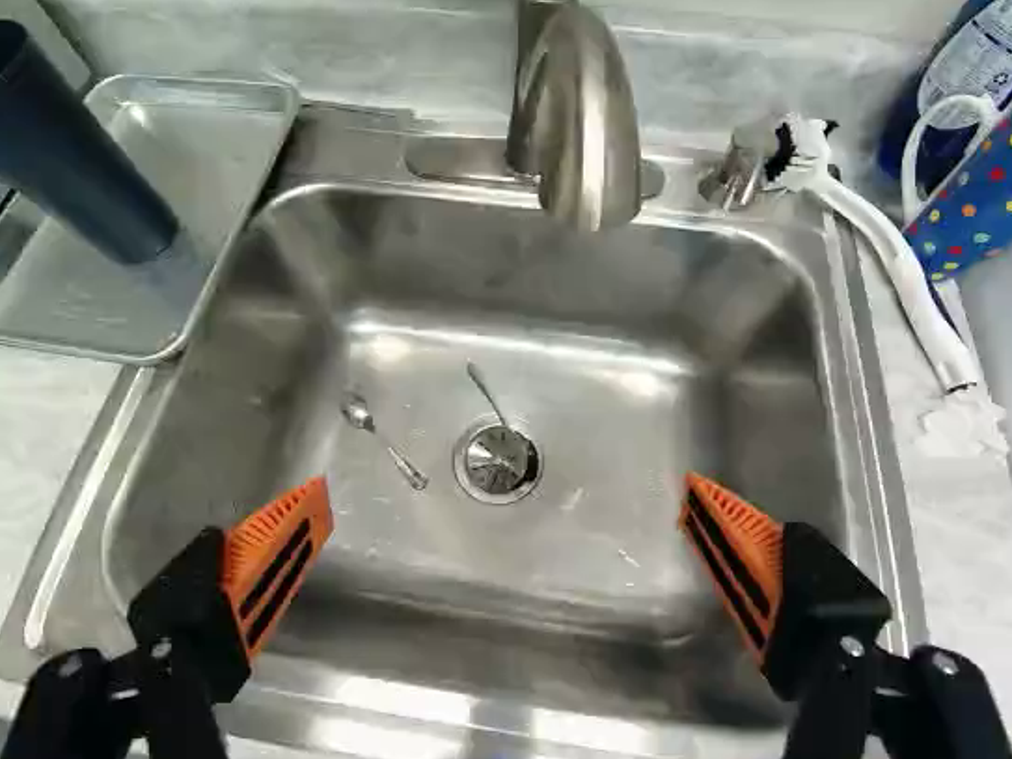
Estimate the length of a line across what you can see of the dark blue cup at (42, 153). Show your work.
Actual size: about 7.7 cm
Opposite edges: (14, 187), (83, 104)
Size in pixels = sqrt((83 - 14)^2 + (187 - 104)^2) = 108 px
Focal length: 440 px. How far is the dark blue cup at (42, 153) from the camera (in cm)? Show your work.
Distance = focal length * actual size / size in pixels = 440 * 7.7 / 108 = 31.4 cm
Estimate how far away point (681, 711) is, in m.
0.301
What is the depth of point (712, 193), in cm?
43.1
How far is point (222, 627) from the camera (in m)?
0.113
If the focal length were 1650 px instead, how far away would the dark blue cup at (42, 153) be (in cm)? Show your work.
Distance = focal length * actual size / size in pixels = 1650 * 7.7 / 108 = 117.6 cm
